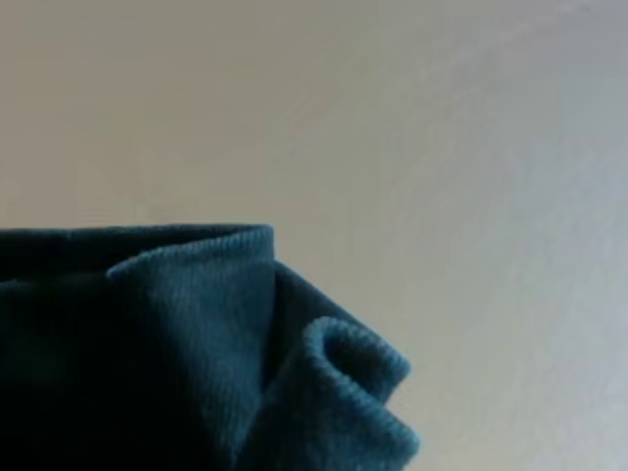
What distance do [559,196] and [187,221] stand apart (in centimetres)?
22.5

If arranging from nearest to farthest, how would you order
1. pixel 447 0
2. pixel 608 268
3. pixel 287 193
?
pixel 447 0 < pixel 287 193 < pixel 608 268

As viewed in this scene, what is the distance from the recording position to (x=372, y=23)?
326 millimetres

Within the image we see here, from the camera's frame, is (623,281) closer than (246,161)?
No

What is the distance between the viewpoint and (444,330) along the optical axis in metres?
0.418

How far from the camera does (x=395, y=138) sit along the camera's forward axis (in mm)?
356

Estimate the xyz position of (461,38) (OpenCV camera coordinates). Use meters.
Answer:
(0.078, -0.106, 0.336)

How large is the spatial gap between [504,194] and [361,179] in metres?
0.088

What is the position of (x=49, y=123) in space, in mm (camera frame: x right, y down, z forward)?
(-148, -63, 331)

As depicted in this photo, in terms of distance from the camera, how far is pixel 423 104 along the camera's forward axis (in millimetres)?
348

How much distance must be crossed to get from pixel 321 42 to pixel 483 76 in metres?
0.092

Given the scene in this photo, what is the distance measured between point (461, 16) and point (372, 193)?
108 millimetres

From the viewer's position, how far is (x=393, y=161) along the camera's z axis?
1.186ft

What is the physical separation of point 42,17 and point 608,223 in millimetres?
351

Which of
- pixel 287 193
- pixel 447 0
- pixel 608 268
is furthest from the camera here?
pixel 608 268

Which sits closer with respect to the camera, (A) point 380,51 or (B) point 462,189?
(A) point 380,51

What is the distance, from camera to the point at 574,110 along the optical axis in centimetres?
36.2

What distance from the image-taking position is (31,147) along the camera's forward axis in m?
0.336

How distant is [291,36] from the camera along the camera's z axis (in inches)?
12.75

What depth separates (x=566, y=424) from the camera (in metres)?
0.466

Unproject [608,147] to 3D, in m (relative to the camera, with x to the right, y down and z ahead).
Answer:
(0.172, -0.052, 0.374)

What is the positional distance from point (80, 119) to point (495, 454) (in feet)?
1.244

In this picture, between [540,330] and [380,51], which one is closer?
[380,51]
